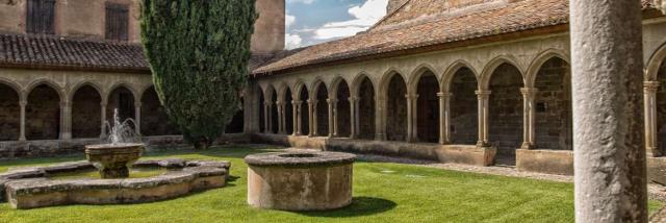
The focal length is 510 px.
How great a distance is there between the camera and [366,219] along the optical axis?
566 cm

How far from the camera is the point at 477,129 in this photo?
14914 millimetres

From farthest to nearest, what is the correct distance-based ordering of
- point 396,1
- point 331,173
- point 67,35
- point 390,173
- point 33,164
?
point 396,1, point 67,35, point 33,164, point 390,173, point 331,173

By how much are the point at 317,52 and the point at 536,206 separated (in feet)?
40.2

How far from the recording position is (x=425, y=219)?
5.67 m

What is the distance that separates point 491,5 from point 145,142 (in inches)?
476

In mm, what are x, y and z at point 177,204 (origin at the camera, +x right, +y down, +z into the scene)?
(-2038, 1220, 6676)

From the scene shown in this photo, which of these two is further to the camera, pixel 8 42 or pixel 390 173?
pixel 8 42

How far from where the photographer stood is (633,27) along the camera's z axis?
6.49ft

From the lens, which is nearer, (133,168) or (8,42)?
(133,168)

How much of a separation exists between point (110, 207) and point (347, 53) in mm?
9241

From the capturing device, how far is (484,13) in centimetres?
1374

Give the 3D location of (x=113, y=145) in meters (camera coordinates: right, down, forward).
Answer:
(-3.54, 0.55, 8.23)

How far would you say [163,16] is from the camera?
1556 centimetres

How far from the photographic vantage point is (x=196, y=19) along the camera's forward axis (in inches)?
613

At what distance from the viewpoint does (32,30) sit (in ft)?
61.0

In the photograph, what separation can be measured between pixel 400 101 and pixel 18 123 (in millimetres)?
13065

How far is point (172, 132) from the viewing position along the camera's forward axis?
20484mm

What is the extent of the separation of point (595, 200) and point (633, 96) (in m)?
0.43

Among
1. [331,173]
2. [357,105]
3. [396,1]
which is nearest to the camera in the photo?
[331,173]

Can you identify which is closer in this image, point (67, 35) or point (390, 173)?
point (390, 173)

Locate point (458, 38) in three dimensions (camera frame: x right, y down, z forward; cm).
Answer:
(274, -160, 1112)

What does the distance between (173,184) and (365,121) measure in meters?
12.0
